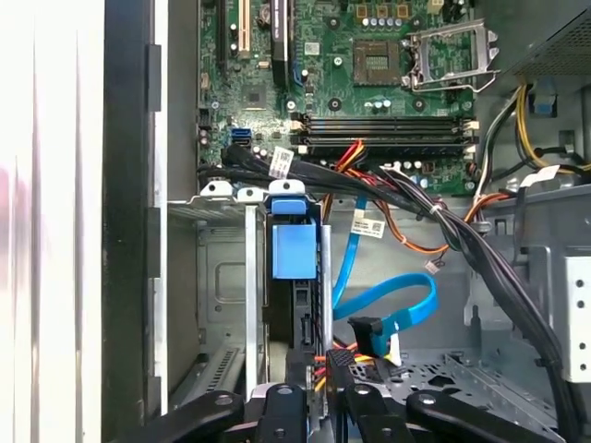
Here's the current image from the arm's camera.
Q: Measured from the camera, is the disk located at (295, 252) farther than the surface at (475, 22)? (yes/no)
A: No.
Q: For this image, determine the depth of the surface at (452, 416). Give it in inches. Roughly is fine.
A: 4 inches.
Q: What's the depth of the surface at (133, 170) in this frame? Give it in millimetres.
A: 162 millimetres.
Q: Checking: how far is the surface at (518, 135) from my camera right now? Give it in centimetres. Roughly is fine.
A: 31 centimetres.
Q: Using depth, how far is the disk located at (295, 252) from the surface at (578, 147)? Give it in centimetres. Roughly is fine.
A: 32 centimetres.
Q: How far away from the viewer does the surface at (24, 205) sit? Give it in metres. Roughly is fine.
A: 0.34 metres.
